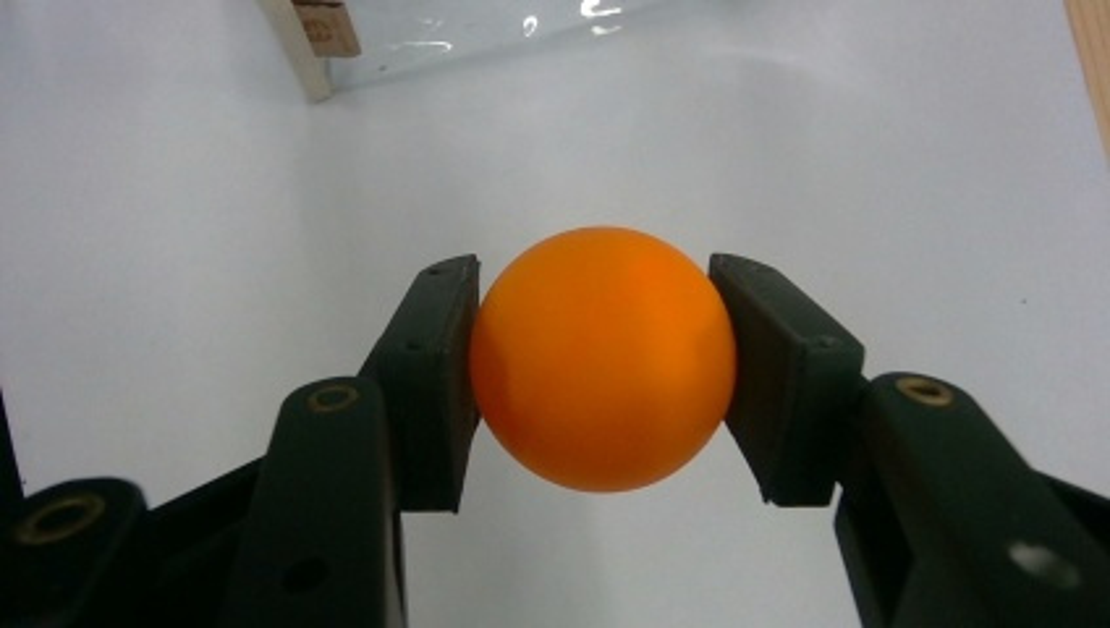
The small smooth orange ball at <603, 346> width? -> I'd estimate 4.2 centimeters.
